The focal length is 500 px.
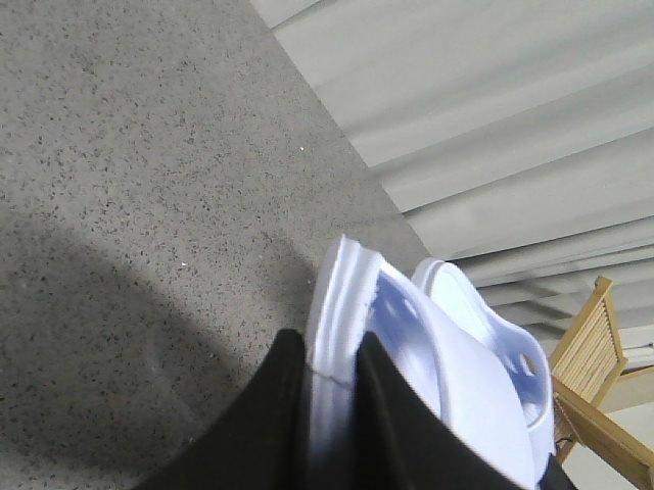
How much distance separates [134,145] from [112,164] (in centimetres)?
2.5

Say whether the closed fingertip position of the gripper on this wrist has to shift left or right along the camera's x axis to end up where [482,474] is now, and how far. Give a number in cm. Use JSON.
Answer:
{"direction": "right", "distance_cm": 2.0}

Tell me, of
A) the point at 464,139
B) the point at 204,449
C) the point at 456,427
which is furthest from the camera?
the point at 464,139

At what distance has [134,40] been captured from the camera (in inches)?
13.96

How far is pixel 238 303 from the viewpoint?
1.269ft

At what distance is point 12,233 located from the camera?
24.5cm

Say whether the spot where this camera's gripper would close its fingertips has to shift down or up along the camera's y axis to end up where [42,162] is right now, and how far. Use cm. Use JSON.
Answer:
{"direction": "up", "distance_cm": 6.6}

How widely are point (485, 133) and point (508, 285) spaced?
471 millimetres

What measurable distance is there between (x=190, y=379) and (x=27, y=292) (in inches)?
4.66

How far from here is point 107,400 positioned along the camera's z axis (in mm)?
268

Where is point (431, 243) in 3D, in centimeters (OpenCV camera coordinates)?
(18.5, 3.3, 89.6)

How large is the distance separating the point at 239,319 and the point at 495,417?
0.253 m

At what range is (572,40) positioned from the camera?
577mm

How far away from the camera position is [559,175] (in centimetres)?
75.8

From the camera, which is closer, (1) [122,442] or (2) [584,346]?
(1) [122,442]

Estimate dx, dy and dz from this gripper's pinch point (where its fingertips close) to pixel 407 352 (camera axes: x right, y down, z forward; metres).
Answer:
(0.025, 0.007, 0.042)

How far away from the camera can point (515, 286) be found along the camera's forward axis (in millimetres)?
1062

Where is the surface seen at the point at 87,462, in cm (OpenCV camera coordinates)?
(-11.8, 11.7, 25.0)

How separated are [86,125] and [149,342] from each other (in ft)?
0.440

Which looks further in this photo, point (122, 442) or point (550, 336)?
point (550, 336)

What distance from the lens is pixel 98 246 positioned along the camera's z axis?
0.286 m

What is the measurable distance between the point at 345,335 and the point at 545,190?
760 millimetres

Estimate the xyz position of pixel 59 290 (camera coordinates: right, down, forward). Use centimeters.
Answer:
(-13.7, 3.4, 25.9)

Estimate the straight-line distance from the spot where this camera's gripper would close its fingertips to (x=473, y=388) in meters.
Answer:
0.062

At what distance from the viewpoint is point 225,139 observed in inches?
16.68

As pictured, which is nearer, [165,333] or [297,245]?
[165,333]

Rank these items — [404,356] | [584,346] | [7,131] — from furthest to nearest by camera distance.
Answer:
[584,346] → [7,131] → [404,356]
